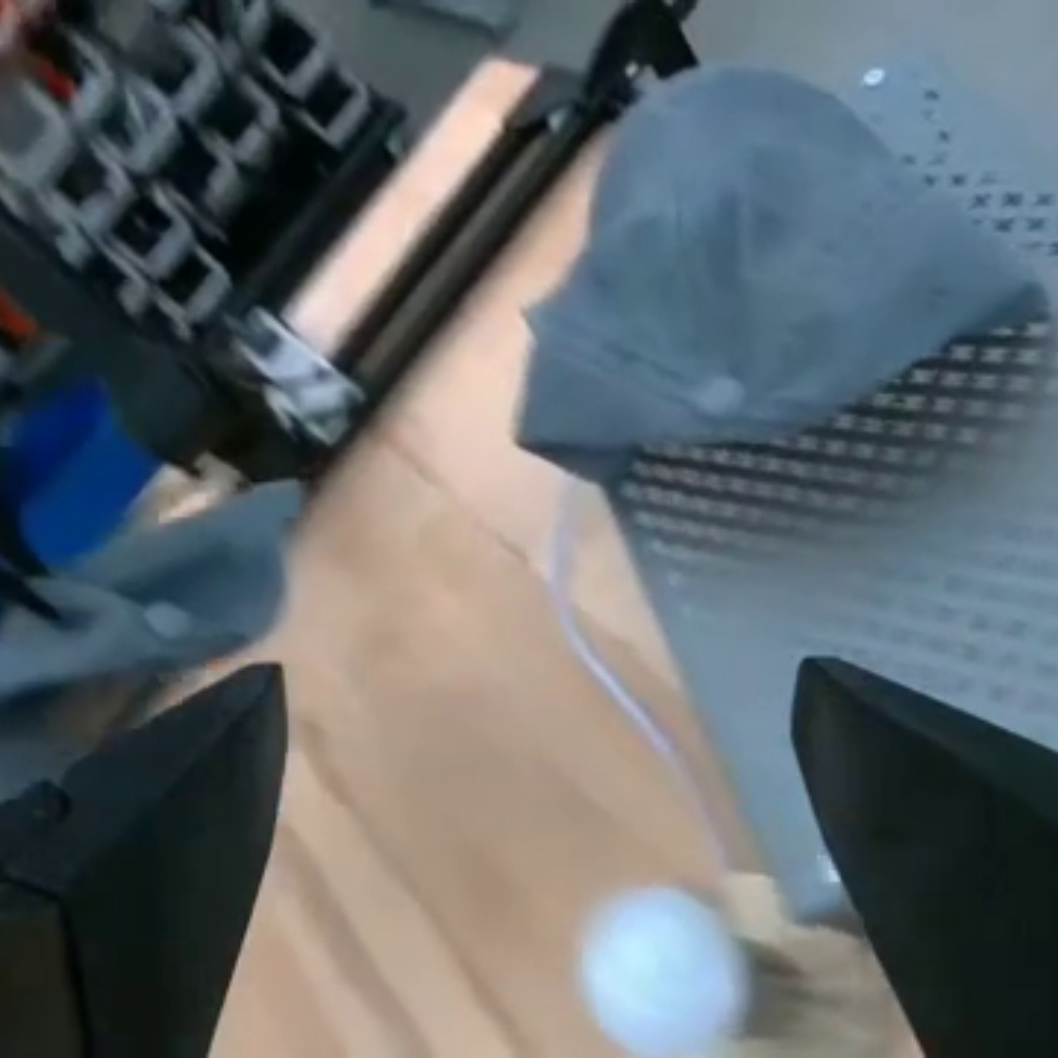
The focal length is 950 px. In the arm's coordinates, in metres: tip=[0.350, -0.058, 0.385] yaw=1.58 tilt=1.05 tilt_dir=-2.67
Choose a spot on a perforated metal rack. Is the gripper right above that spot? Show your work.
Perforated metal rack: pixel (1030, 559)
Spot straight below the gripper: (988, 940)
Error right in the image: about 0.042 m
Error up in the image: about 0.115 m
Image right, in the arm's axes = (cos(yaw), sin(yaw)) = (cos(1.58), sin(1.58)) = (-0.009, 1.000)
Image up, in the arm's axes = (-sin(yaw), cos(yaw)) = (-1.000, -0.009)
Move = error right * image right + error up * image up = 0.042 * (-0.009, 1.000) + 0.115 * (-1.000, -0.009) = (-0.115, 0.041) m
Goal = tip + move = (0.350, -0.058) + (-0.115, 0.041) = (0.235, -0.017) m
Length of the move = sqrt((-0.115)^2 + 0.041^2) = 0.122 m
Lined up (within 0.02 m)? 0.122 >= 0.02, so no
